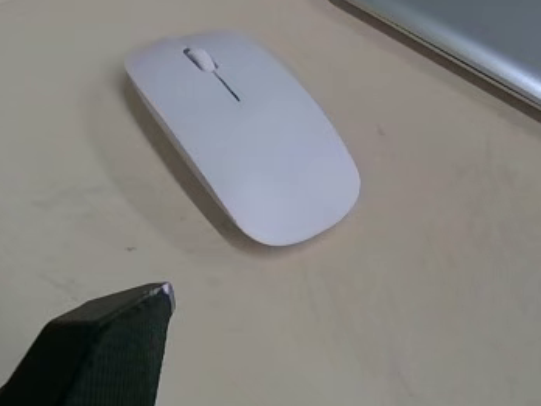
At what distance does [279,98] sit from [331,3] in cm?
10.2

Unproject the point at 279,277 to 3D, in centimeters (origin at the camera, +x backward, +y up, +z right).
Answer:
(-21.1, -2.6, 0.3)

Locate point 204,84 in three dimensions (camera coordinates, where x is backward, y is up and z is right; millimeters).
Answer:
(-239, 44, -25)

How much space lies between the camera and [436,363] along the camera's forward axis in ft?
0.634

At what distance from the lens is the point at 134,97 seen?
10.30 inches

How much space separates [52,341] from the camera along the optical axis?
0.240 feet

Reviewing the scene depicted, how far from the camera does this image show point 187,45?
0.255 m

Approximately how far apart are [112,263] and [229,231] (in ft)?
0.136

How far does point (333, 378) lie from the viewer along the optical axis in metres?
0.188

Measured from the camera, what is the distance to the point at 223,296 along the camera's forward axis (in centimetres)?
20.6

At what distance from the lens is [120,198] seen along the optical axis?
0.752 ft

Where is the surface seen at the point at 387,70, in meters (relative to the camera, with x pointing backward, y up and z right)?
(-0.284, 0.061, 0.054)

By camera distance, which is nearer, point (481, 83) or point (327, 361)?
point (327, 361)

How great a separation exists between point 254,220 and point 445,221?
0.075 metres

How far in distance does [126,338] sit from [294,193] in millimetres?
145

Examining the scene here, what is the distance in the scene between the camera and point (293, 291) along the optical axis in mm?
208

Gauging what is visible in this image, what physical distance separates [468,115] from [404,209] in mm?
65

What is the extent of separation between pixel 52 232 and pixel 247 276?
70 mm

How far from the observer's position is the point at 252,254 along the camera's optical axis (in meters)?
0.217

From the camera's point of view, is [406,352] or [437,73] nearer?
[406,352]

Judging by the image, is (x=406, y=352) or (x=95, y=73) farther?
(x=95, y=73)
